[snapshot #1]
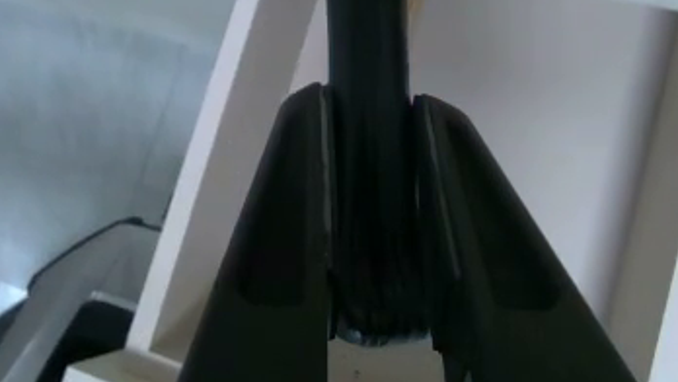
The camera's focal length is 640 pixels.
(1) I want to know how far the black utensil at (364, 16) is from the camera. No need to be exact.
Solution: It's about 5 inches away.
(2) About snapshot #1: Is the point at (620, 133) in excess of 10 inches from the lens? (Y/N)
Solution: Y
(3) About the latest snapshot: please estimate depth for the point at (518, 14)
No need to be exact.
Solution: It's roughly 24 inches from the lens.
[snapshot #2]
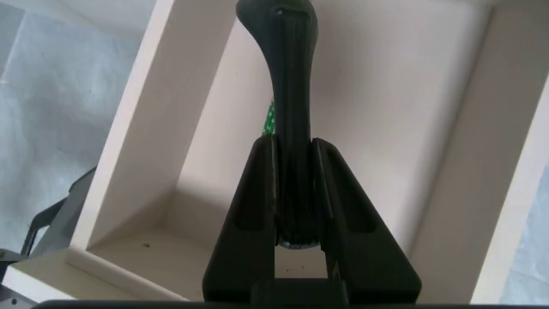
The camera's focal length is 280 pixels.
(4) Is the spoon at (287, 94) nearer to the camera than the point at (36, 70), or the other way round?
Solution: Closer: the spoon at (287, 94)
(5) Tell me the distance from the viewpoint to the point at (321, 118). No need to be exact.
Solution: About 15 inches.
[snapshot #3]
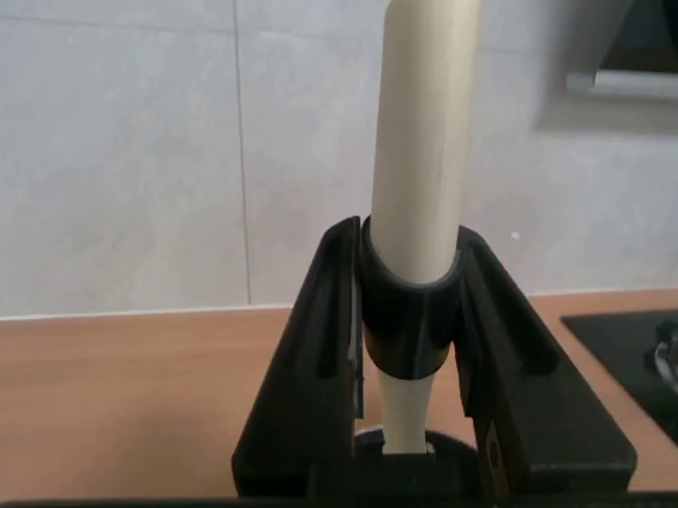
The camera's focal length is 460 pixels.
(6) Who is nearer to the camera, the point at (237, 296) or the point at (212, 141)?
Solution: The point at (212, 141), I think.
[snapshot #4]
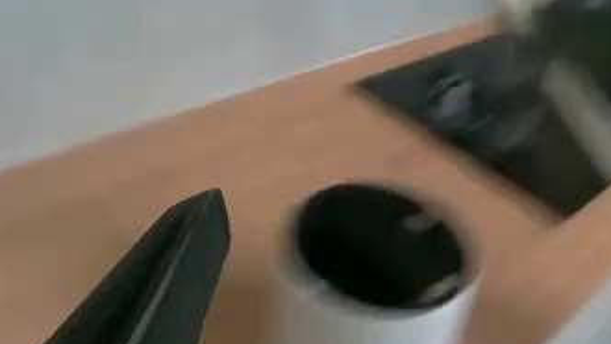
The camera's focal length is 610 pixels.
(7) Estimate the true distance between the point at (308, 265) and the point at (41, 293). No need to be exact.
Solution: Around 13 inches.
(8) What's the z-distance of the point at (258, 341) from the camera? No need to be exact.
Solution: The depth is 23 inches.
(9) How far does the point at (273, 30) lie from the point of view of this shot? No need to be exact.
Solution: The camera is 39 inches from the point at (273, 30).
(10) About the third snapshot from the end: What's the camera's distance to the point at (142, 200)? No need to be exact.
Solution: The point at (142, 200) sits about 13 inches away.
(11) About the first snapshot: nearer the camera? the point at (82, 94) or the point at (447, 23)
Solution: The nearer one is the point at (447, 23).
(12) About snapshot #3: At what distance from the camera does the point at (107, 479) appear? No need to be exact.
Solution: Close to 18 inches.
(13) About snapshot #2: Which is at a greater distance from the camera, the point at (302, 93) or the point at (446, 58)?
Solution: The point at (446, 58) is the farther one.
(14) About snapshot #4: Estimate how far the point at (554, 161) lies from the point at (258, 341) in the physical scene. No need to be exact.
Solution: About 24 inches, straight-line.
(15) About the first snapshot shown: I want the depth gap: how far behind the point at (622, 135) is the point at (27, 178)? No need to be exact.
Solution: 22 inches more distance.
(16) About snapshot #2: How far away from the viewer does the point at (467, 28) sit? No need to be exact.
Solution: It's roughly 15 inches from the lens.
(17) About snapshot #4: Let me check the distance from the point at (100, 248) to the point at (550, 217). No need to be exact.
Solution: Best guess: 23 inches.
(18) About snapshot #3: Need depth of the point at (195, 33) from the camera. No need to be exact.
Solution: Maybe 23 inches.
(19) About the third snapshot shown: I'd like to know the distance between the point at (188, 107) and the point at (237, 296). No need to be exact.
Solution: Estimated: 12 inches.
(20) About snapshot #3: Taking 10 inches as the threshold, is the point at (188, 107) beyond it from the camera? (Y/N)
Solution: Y
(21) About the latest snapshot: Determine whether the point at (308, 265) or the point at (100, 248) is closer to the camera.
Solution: It looks like the point at (308, 265) is nearer.
